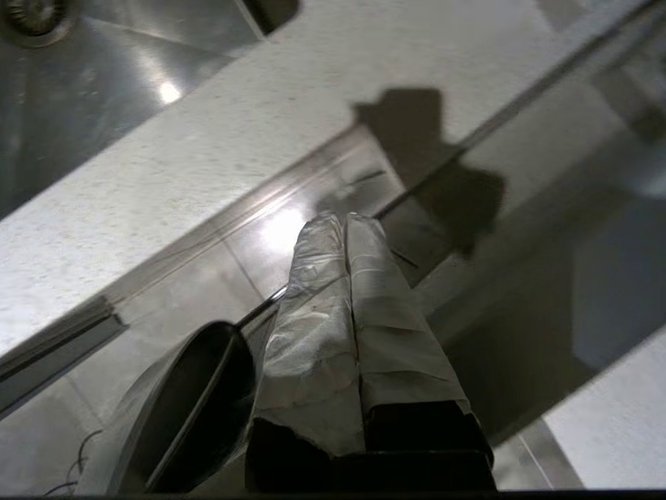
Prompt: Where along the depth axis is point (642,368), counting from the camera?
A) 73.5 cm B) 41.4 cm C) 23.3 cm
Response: B)

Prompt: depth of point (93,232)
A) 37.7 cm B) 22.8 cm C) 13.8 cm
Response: A)

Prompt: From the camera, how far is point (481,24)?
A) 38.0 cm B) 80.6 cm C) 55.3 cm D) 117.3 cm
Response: A)

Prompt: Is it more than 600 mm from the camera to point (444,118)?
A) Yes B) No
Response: B)

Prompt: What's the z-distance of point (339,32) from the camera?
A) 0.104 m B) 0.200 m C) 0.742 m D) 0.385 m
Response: D)

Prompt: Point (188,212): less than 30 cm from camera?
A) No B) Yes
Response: A)

